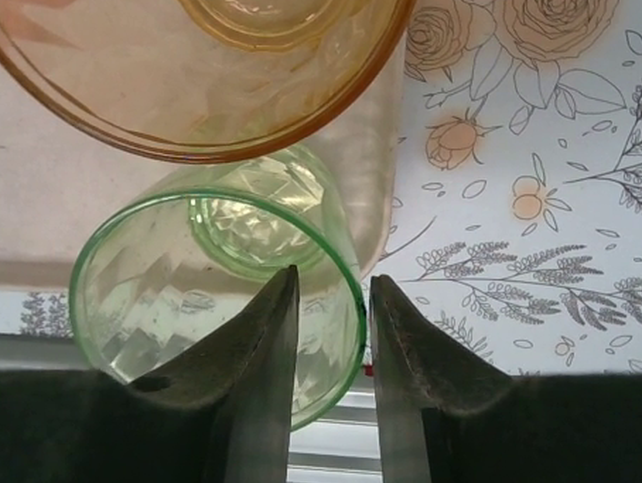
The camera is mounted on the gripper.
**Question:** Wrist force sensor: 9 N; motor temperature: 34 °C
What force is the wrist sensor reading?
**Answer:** The wrist force sensor reads 9 N.

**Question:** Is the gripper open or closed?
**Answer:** Mostly closed, with a small gap.

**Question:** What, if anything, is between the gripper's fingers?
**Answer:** The rim of the green glass is between the gripper's fingers.

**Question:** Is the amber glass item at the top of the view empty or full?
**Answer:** It looks empty.

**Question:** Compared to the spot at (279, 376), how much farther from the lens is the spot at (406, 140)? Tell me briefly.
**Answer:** 92 mm more distance.

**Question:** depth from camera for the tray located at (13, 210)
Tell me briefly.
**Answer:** Approximately 216 mm.

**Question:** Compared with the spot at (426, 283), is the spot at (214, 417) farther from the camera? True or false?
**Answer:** False

